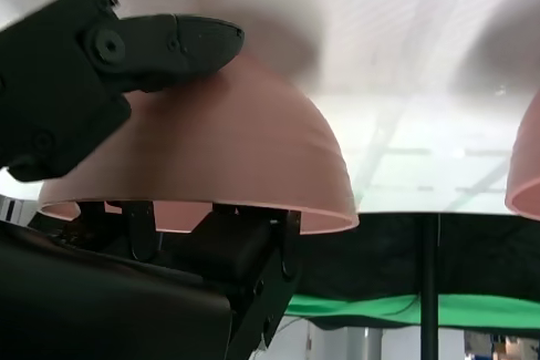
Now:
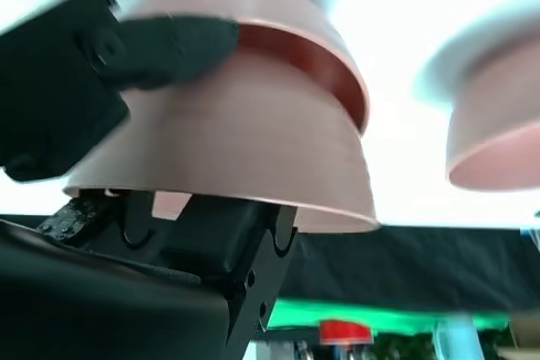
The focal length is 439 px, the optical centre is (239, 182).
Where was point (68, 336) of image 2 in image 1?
on the gripper
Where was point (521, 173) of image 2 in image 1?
out of view
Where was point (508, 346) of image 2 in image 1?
out of view
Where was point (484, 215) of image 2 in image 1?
out of view
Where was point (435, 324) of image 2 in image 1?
out of view
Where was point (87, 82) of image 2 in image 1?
on the gripper
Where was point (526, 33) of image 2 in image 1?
out of view
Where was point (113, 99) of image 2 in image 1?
on the gripper
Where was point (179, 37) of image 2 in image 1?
on the gripper
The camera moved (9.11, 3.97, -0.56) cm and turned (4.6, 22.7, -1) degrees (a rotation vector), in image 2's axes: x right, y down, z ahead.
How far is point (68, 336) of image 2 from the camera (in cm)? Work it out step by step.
Match in image 1: it moves with the camera, so can't triangulate
Depth by eye ≈ 6.4 cm
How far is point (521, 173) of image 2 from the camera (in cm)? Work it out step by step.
Match in image 1: out of view, so can't triangulate
Depth by eye ≈ 26.5 cm
